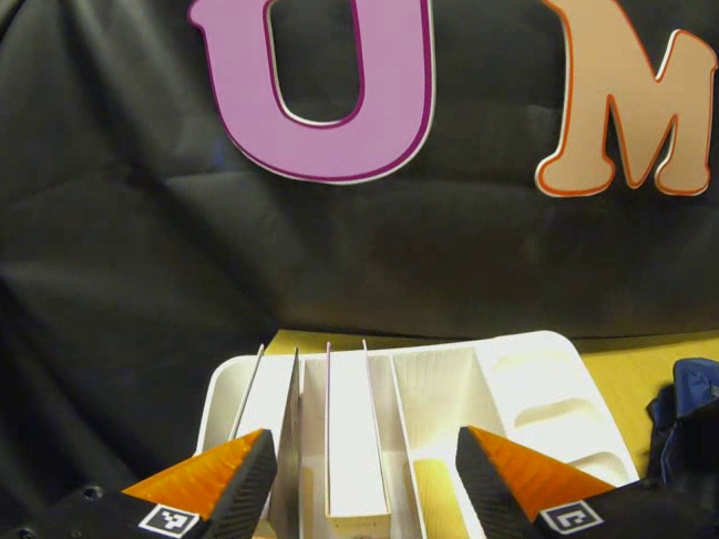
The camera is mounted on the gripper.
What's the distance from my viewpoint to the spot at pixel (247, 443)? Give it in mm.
Estimated at 125 mm.

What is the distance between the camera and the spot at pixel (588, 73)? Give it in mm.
Roughly 252 mm from the viewpoint.

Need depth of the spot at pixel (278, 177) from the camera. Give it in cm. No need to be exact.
That's 40 cm.

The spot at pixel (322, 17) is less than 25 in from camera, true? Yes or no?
yes

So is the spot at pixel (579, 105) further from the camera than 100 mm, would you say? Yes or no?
yes

